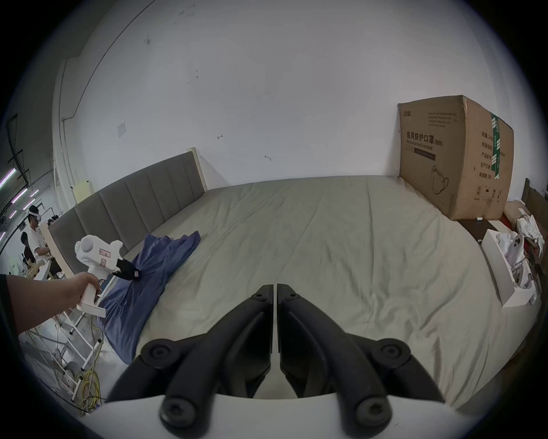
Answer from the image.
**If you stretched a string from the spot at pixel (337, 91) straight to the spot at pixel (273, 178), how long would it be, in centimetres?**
Estimated: 75 centimetres.

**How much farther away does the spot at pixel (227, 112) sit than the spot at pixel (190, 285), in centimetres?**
56 centimetres, approximately.

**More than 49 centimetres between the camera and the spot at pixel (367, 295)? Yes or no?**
no

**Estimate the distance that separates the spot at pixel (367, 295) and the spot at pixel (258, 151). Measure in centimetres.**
About 106 centimetres, straight-line.

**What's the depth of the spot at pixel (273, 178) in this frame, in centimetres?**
I'd say 115 centimetres.

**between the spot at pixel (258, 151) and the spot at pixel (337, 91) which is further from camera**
It's the spot at pixel (258, 151).

